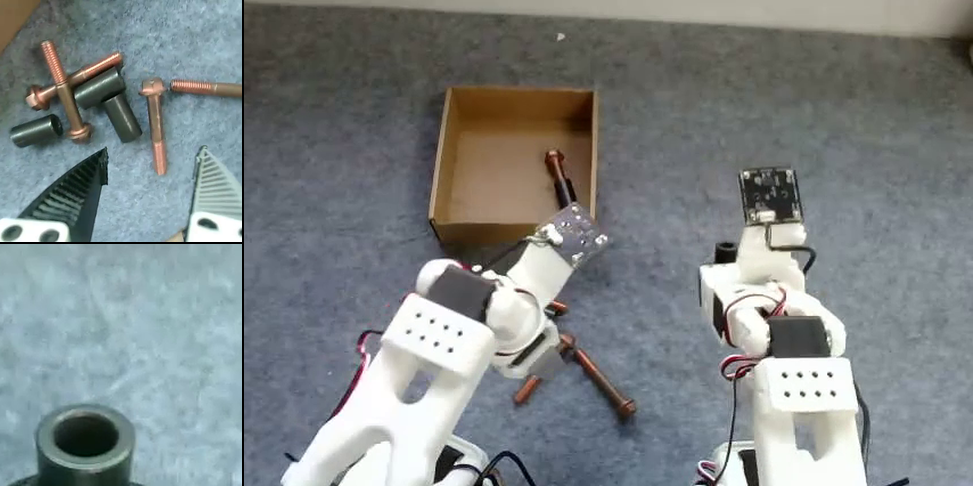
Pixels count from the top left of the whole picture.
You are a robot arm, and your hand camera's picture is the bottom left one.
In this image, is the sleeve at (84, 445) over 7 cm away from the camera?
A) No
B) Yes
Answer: B
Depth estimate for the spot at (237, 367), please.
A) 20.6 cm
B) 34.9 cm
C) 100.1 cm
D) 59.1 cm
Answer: A
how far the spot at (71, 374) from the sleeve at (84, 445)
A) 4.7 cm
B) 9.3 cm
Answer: B
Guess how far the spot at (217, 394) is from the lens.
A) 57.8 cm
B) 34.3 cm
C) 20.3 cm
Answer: C
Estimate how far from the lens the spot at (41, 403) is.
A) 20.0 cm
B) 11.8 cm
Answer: A
